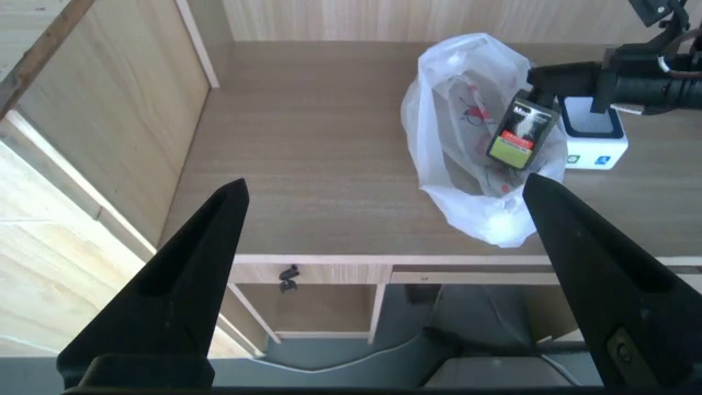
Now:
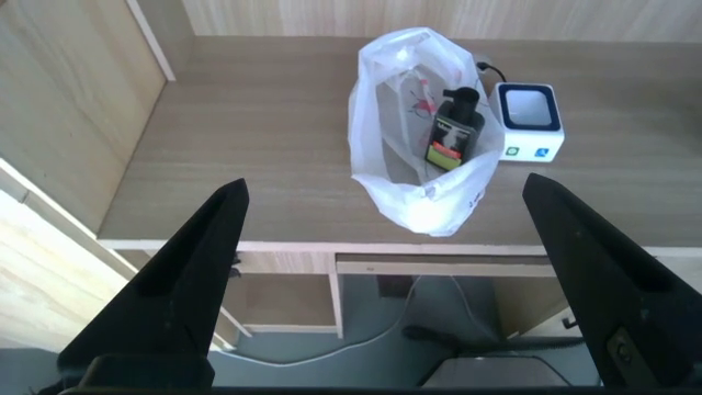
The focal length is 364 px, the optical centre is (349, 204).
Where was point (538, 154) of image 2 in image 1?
[598, 161]
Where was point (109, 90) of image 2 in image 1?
[165, 100]
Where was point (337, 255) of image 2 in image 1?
[395, 266]
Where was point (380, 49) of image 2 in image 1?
[436, 55]
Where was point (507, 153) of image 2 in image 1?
[567, 160]
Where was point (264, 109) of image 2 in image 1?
[313, 116]
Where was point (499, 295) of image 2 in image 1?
[529, 299]
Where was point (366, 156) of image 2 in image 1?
[433, 165]
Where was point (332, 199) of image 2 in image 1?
[394, 209]
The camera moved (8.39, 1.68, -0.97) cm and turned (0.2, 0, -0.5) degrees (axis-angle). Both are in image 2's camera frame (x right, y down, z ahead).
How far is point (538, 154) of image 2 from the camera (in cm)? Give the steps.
Same point in image 1: (598, 161)
Lens distortion: small
Corrected for the turn = (598, 161) rotated by (-0.2, 0, 0.5) degrees = (598, 164)
Shift in x = 598 - 538 = 60 px
Pixels from centre = 598 - 349 = 249 px
Depth = (focal length * move right - pixels from centre * move ahead) / shift = (364 * 8.39 - 249 * (-0.97)) / 60 = (3053.96 - (-241.53)) / 60 = 3295.49 / 60 = 54.9 cm
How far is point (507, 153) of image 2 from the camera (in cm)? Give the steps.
Same point in image 1: (567, 160)
Lens distortion: small
Corrected for the turn = (567, 160) rotated by (-0.2, 0, 0.5) degrees = (567, 163)
Shift in x = 567 - 507 = 60 px
Pixels from centre = 567 - 349 = 218 px
Depth = (focal length * move right - pixels from centre * move ahead) / shift = (364 * 8.39 - 218 * (-0.97)) / 60 = (3053.96 - (-211.46)) / 60 = 3265.42 / 60 = 54.4 cm
